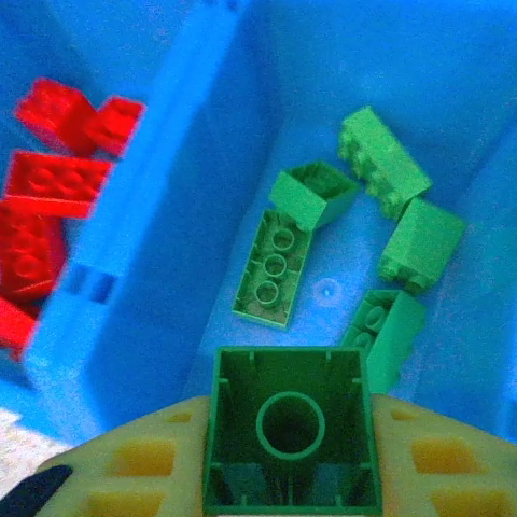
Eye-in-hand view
<question>Pushing the green brick near (x=274, y=452) in a straight line until it touches the small green lego near (x=395, y=178): which way does the green brick near (x=274, y=452) travel in the camera's view, left or right?</question>
<answer>right</answer>
<question>Suppose a hand passes sideways just in front of the lens, blocking the small green lego near (x=395, y=178) later than the red lego near (x=55, y=110). From which side, right or left, did it enter?</question>
<answer>left</answer>
<question>Would the green brick near (x=274, y=452) have a bigger row number than the red lego near (x=55, y=110) in an image array where row 0 is the top?</question>
<answer>yes</answer>
<question>Sweeping a ruler's edge top-to-bottom across the picture, which object does it meet first, the small green lego near (x=395, y=178) or the green brick near (x=274, y=452)?</question>
<answer>the small green lego</answer>
<question>If the image is turned a quarter turn counterclockwise, does the green brick near (x=274, y=452) end up higher or lower than the red lego near (x=55, y=110)?</question>
<answer>higher</answer>
